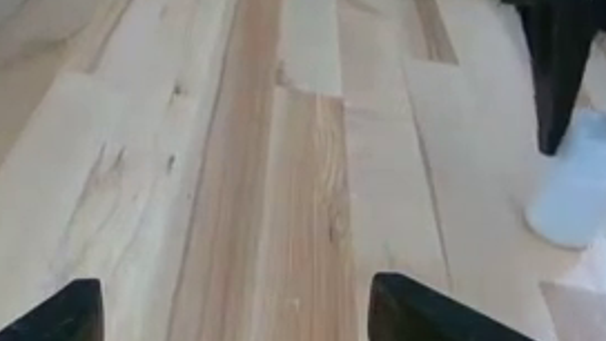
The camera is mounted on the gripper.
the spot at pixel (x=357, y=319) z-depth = 31.3 centimeters
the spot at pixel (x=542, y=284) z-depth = 36.3 centimeters
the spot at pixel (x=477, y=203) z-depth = 40.7 centimeters
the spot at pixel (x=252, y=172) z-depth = 38.4 centimeters
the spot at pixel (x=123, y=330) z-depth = 27.6 centimeters
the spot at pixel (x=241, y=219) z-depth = 34.9 centimeters
